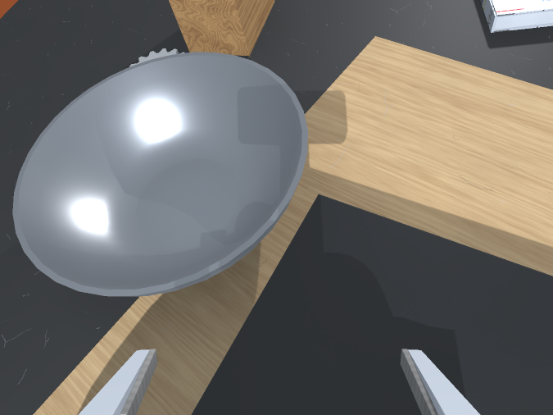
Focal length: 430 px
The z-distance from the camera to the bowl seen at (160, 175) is 11.3 in.
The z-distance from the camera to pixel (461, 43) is 12.2 in.
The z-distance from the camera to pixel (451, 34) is 12.5 in.
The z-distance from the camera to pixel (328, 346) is 4.9 in.
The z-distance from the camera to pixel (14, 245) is 11.1 in.
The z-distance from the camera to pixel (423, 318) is 4.9 in.
